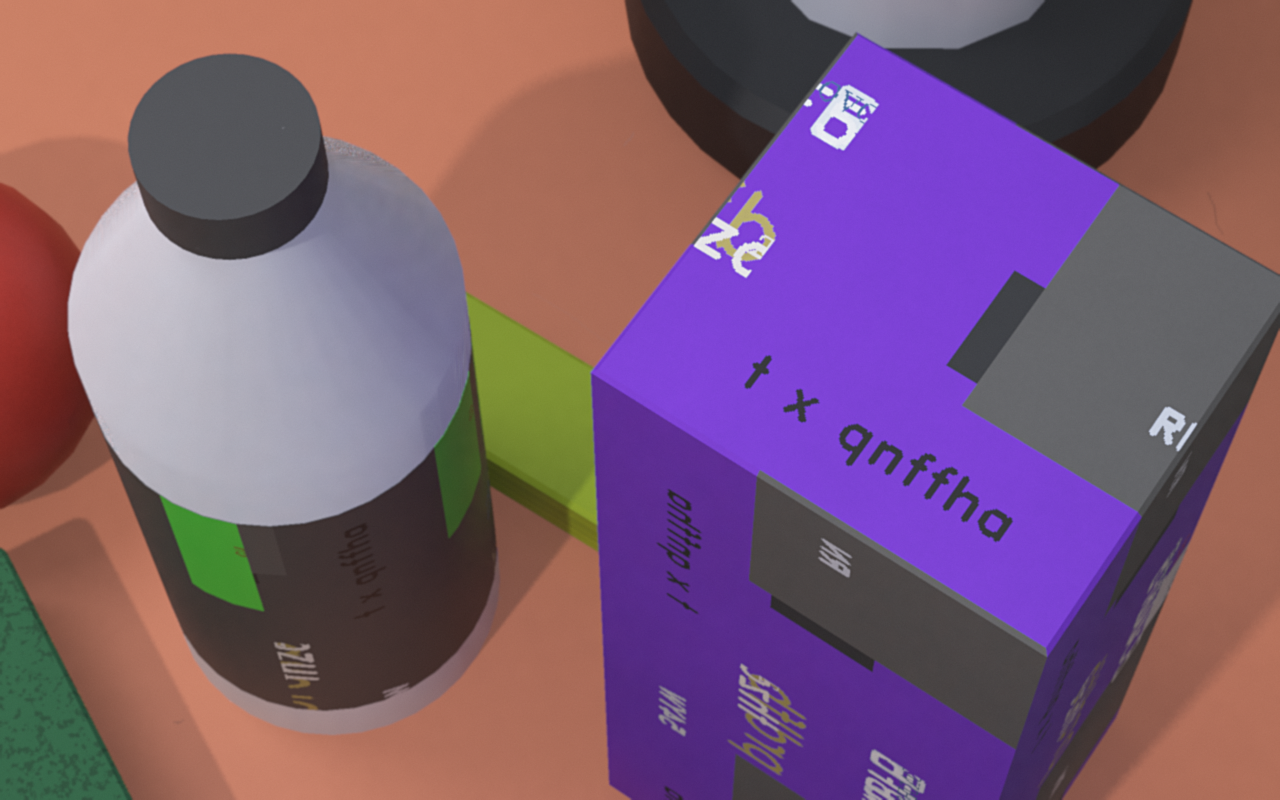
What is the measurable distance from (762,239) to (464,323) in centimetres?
8.7

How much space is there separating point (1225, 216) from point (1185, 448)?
0.810 feet

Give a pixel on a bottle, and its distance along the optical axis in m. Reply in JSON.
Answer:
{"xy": [291, 402], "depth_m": 0.487}

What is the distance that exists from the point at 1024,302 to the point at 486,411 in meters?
0.208

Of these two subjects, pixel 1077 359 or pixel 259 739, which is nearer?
pixel 1077 359

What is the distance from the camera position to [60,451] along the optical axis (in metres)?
0.604

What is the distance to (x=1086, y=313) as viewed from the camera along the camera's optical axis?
1.426ft

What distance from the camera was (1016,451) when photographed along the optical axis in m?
0.425

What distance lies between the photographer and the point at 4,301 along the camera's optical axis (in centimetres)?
58.3

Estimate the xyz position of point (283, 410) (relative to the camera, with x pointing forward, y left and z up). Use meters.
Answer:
(0.487, 0.059, -0.002)

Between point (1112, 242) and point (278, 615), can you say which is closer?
point (1112, 242)

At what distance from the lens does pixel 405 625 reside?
0.570m

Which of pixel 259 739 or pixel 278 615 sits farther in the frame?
pixel 259 739

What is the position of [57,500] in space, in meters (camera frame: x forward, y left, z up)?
(0.633, 0.125, -0.022)

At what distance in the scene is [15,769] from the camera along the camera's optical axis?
1.890 feet

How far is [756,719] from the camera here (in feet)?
1.682

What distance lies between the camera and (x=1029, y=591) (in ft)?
1.364

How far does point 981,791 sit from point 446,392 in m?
0.115
